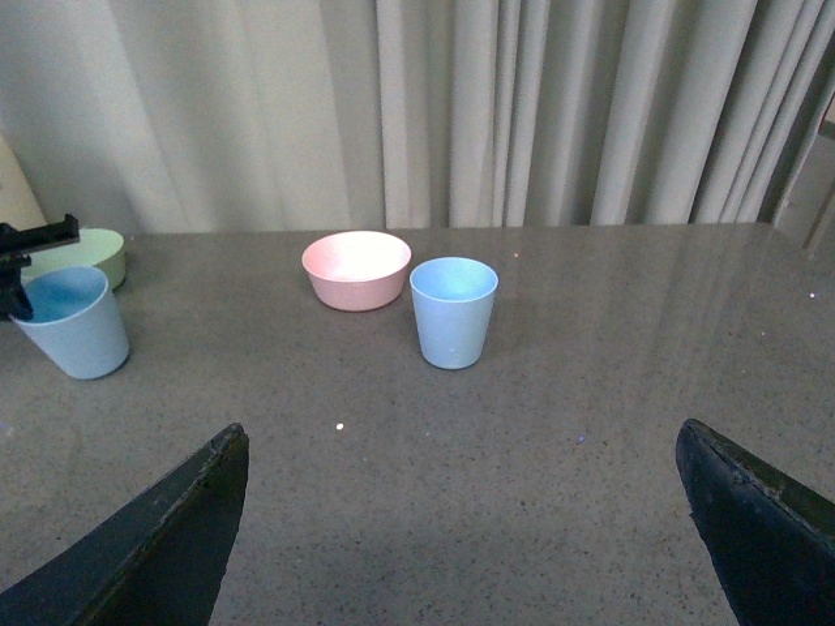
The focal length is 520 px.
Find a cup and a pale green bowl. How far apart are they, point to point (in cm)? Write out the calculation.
Cup: pixel (453, 287), depth: about 49.2 cm
Pale green bowl: pixel (99, 248), depth: about 63.1 cm
Gap across the image: about 42.7 cm
Depth gap = 63.1 - 49.2 = 13.9 cm
Total distance = sqrt(gap across the image^2 + depth gap^2) = sqrt(42.7^2 + 13.9^2) = 44.9 cm
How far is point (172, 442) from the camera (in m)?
0.402
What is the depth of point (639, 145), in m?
0.668
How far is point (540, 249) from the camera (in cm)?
67.9
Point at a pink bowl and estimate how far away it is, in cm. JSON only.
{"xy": [355, 268], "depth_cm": 62.4}
